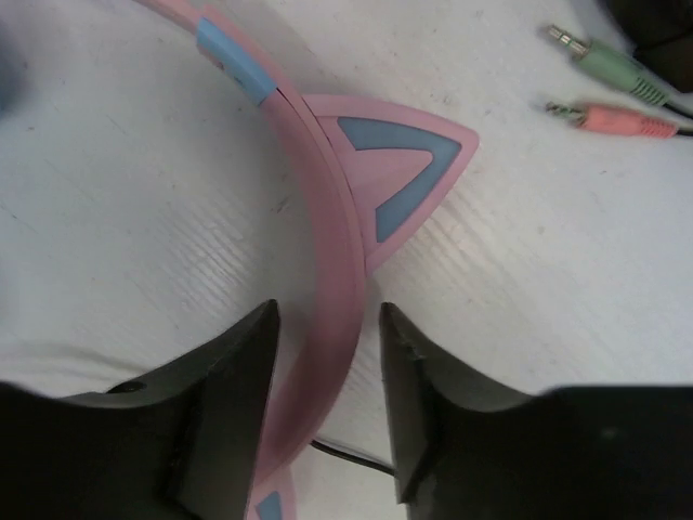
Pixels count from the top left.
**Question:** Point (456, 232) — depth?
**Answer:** 5.8 in.

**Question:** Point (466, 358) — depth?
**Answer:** 6.3 in.

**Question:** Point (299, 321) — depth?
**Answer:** 6.0 in.

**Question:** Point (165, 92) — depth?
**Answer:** 5.1 in.

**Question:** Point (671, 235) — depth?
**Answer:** 5.9 in.

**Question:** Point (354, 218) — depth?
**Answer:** 4.6 in.

